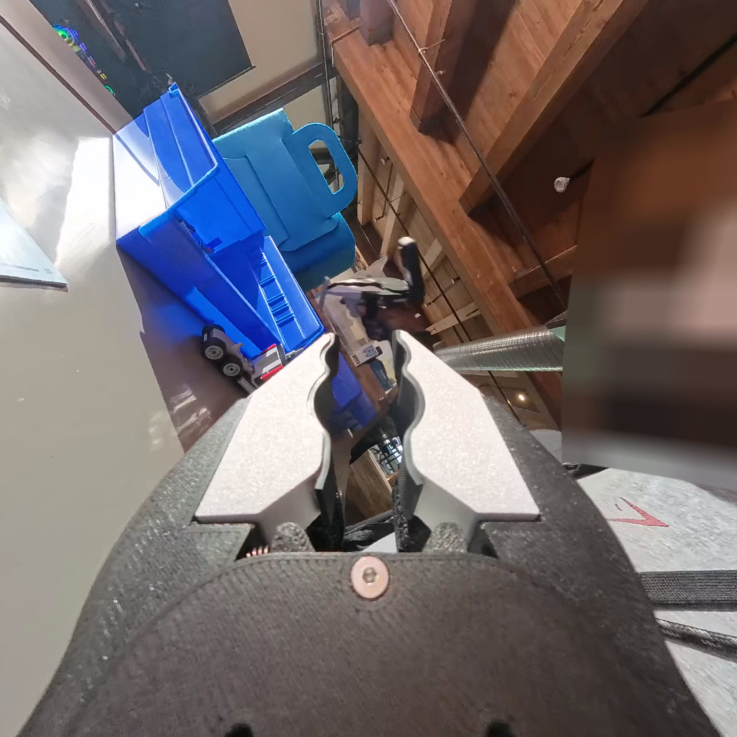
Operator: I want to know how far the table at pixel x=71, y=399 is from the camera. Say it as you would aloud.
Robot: Thirteen centimetres.
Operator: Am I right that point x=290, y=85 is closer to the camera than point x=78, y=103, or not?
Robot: Nope.
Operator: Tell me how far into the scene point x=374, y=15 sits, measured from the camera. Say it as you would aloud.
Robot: Three hundred fifty-one centimetres.
